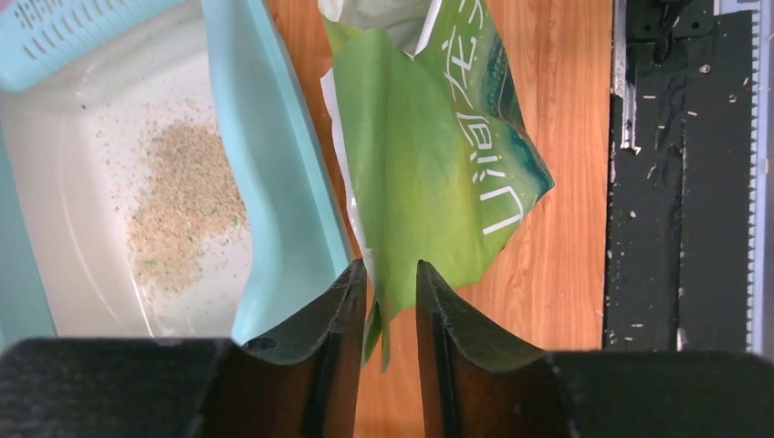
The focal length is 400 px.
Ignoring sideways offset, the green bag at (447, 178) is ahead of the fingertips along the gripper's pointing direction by 0.059m.
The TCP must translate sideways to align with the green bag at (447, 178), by 0.028m to the right.
